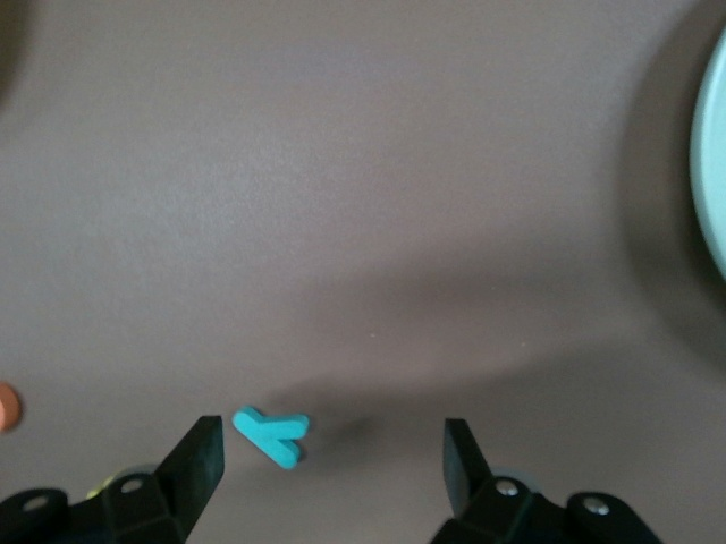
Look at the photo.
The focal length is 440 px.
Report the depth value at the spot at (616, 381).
Looks like 0.198 m.
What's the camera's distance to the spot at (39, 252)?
Its depth is about 0.201 m.
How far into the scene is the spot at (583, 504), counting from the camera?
0.100 m from the camera.
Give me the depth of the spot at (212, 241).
The spot at (212, 241) sits about 0.199 m away.
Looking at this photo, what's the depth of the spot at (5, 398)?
I'd say 0.202 m.
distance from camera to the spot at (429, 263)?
I'd say 0.197 m.
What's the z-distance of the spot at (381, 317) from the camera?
Roughly 0.199 m from the viewpoint.
